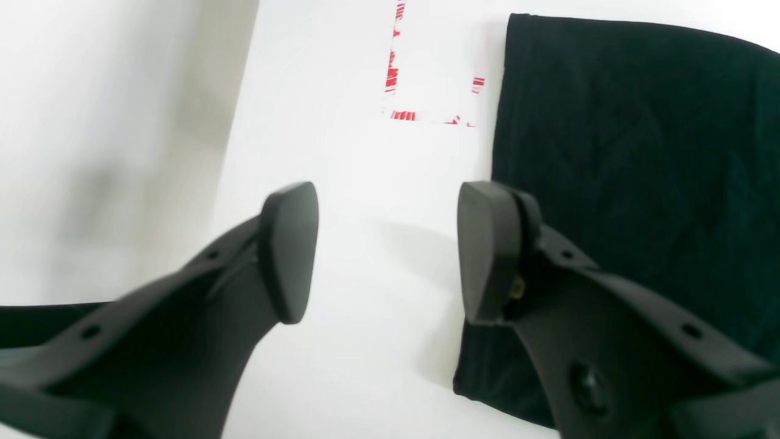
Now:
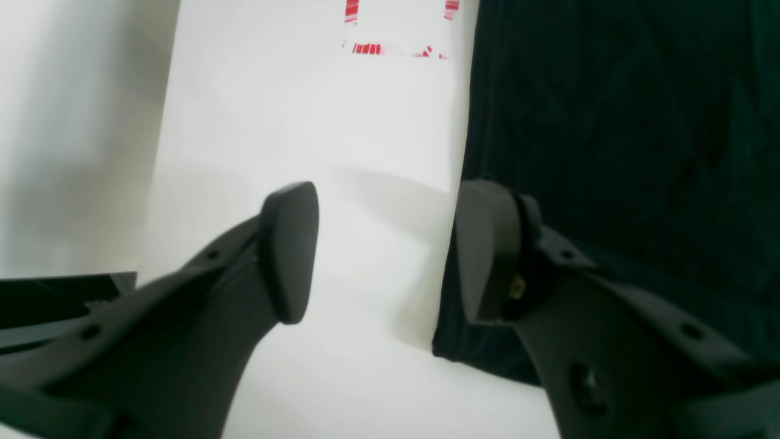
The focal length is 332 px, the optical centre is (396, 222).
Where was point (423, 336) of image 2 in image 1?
[445, 376]
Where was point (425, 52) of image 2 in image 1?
[454, 120]
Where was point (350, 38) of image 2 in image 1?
[389, 105]
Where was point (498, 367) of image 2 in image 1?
[513, 408]
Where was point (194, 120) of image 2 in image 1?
[248, 168]
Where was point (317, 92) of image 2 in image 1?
[357, 150]
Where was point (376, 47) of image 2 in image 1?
[412, 115]
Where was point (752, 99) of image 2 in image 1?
[746, 175]
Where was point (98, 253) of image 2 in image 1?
[141, 276]
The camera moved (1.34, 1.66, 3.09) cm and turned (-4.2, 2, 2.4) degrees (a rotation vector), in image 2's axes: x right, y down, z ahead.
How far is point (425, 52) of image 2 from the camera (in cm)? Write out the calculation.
Same point in image 1: (454, 120)
Lens distortion: small
Without the rotation = (454, 120) rotated by (4.2, -2, -2.4) degrees = (439, 91)
Parallax in y = 91 - 52 = 39 px
Pixels from centre = 91 - 222 = -131 px
Depth = (focal length * move down - pixels from centre * move ahead) / parallax = (332 * 1.66 - (-131) * 3.09) / 39 = (551.12 - (-404.79)) / 39 = 955.91 / 39 = 24.5 cm
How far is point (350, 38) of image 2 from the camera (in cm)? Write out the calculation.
Same point in image 1: (389, 105)
Lens distortion: small
Without the rotation = (389, 105) rotated by (4.2, -2, -2.4) degrees = (371, 77)
Parallax in y = 77 - 38 = 39 px
Pixels from centre = 77 - 222 = -145 px
Depth = (focal length * move down - pixels from centre * move ahead) / parallax = (332 * 1.66 - (-145) * 3.09) / 39 = (551.12 - (-448.05)) / 39 = 999.17 / 39 = 25.6 cm
